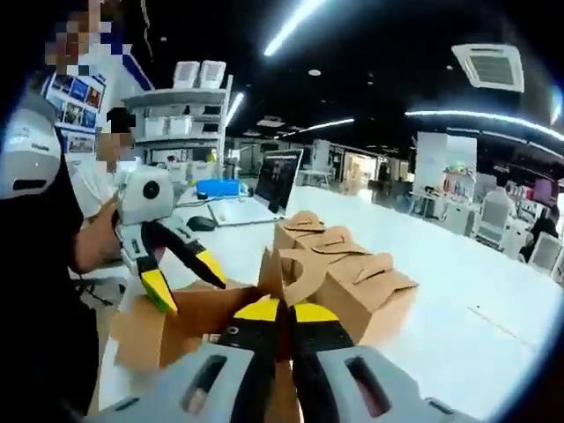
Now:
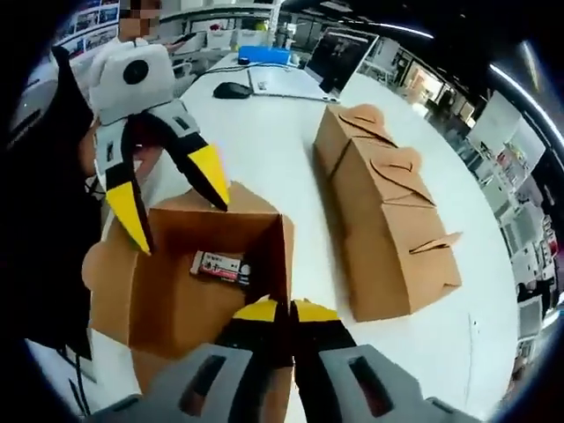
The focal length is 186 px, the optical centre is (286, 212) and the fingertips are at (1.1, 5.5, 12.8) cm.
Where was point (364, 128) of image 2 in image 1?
[303, 229]
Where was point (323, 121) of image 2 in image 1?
[275, 235]
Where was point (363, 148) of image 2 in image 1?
[305, 242]
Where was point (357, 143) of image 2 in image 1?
[300, 240]
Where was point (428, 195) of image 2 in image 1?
[363, 250]
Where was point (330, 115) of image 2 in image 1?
[278, 228]
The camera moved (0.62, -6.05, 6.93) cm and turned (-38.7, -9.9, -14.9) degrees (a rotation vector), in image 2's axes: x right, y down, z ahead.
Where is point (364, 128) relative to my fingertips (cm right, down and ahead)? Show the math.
Same point in image 1: (303, 229)
Lens distortion: too large to triangulate
Depth ≈ 21.3 cm
Right of the camera ≈ 10.4 cm
Down from the camera ≈ -11.3 cm
From the fingertips = (right, down, depth) - fingertips = (10.4, -11.3, 21.3) - (1.1, 5.5, 12.8) = (9.3, -16.8, 8.5) cm
Between the fingers? no
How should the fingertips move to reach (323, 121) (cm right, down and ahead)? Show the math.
Same point in image 1: (275, 235)
Lens distortion: too large to triangulate
Depth ≈ 26.5 cm
Right of the camera ≈ 5.9 cm
Down from the camera ≈ -14.5 cm
From the fingertips = (right, down, depth) - fingertips = (5.9, -14.5, 26.5) - (1.1, 5.5, 12.8) = (4.8, -20.0, 13.7) cm
Between the fingers? no
